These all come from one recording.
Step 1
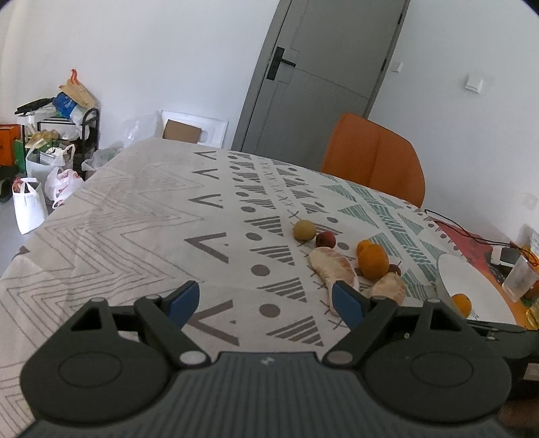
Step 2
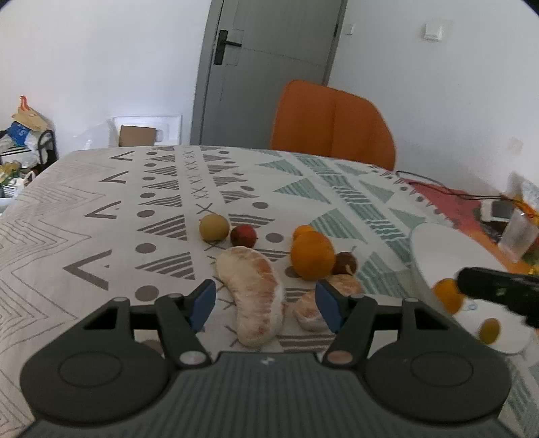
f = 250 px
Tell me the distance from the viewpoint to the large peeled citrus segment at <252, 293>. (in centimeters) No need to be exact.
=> 18
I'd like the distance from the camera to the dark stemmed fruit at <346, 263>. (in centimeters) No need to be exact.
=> 22
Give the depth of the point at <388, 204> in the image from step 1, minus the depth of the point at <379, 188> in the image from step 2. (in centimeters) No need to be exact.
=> 10
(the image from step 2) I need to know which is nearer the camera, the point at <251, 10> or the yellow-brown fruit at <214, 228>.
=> yellow-brown fruit at <214, 228>
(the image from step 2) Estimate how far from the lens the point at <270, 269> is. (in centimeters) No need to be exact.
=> 19
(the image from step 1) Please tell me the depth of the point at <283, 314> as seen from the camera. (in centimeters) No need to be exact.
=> 20
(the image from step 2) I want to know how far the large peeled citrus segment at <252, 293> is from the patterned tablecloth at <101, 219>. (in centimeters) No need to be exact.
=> 18
